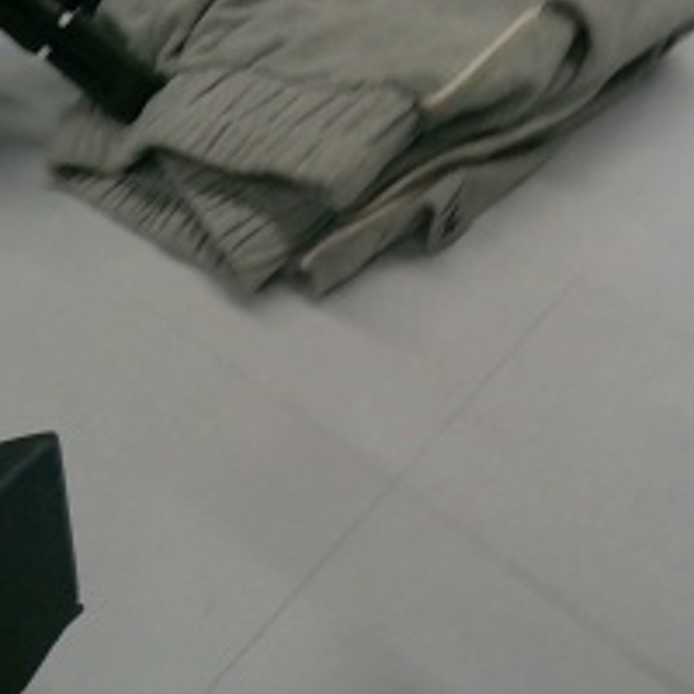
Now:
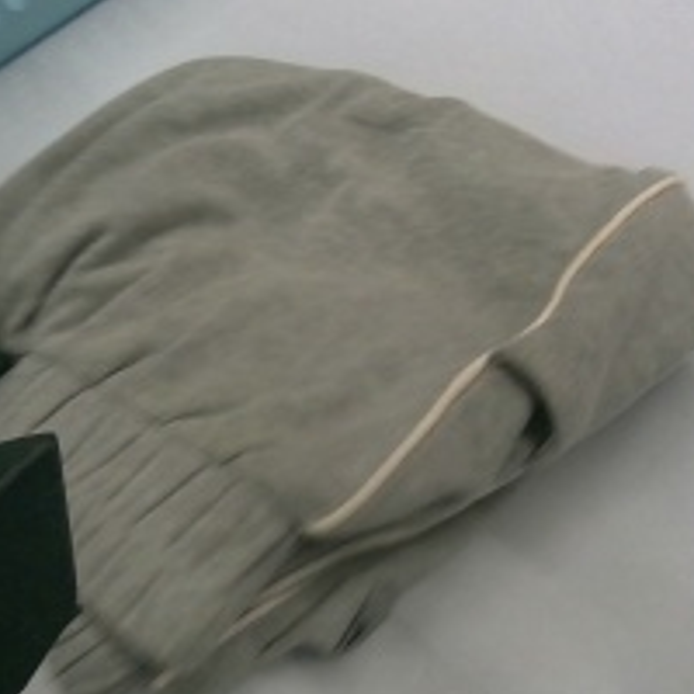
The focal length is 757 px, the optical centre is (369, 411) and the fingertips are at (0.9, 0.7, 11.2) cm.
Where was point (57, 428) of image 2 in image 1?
[216, 96]
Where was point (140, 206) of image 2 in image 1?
out of view
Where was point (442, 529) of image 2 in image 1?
[507, 155]
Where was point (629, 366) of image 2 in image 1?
[638, 22]
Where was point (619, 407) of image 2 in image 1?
[632, 50]
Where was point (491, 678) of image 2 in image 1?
[551, 254]
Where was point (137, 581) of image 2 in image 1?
[303, 148]
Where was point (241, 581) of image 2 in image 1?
[381, 138]
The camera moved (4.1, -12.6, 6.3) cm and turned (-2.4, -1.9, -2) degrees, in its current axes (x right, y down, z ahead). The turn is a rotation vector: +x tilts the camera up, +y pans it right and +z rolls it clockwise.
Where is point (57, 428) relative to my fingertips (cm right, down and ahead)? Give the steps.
Match in image 1: (216, 96)
Lens distortion: small
With the camera's turn undone = (216, 96) rotated by (2.4, 1.9, 2) degrees = (251, 55)
Disparity in y = 55 - 428 = -373 px
Pixels from centre = 55 - 411 = -356 px
Depth = (focal length * move down - pixels from centre * move ahead) / disparity = (757 * (-12.6) - (-356) * 6.3) / (-373) = (-9538.2 - (-2242.8)) / (-373) = -7295.4 / (-373) = 19.6 cm
Right of the camera = (x - centre x) * depth / focal length = (57 - 369) * 19.6 / 757 = -8.1 cm
Down from the camera = (y - centre y) * depth / focal length = (428 - 411) * 19.6 / 757 = 0.4 cm
From the fingertips = (right, down, depth) - fingertips = (-8.1, 0.4, 19.6) - (0.9, 0.7, 11.2) = (-9.0, -0.3, 8.4) cm
Is that point where the fingertips would close? no
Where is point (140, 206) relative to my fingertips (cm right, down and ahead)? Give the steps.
Match in image 1: out of view, so can't triangulate
Depth by eye ≈ 23.2 cm
Right of the camera = (x - centre x) * depth / focal length = (140 - 369) * 23.2 / 757 = -7.0 cm
Down from the camera = (y - centre y) * depth / focal length = (206 - 411) * 23.2 / 757 = -6.3 cm
From the fingertips = (right, down, depth) - fingertips = (-7.0, -6.3, 23.2) - (0.9, 0.7, 11.2) = (-7.9, -7.0, 12.0) cm
Is that point where the fingertips would close? no
